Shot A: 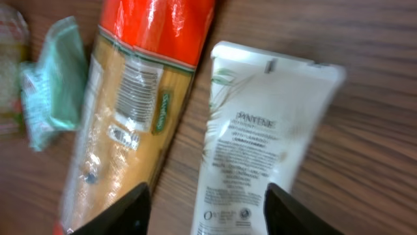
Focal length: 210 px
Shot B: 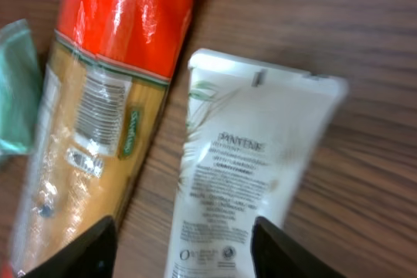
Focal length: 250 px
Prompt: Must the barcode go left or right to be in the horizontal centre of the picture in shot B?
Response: right

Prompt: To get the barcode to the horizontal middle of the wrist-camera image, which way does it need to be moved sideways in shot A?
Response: right

